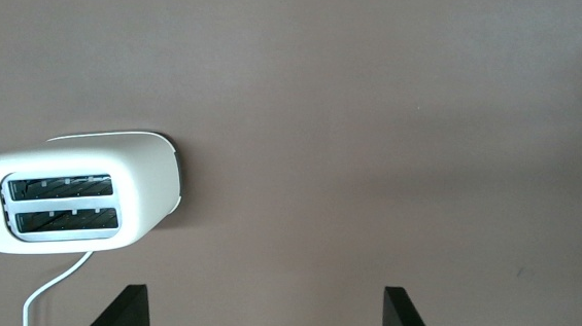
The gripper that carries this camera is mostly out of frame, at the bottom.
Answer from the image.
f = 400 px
How much farther forward along the gripper's axis is the toaster at (x=72, y=193) than the fingertips? Report lengths in inches. Round it.

About 13 inches

Does the toaster at (x=72, y=193) lie left or right of the jaws?

Left

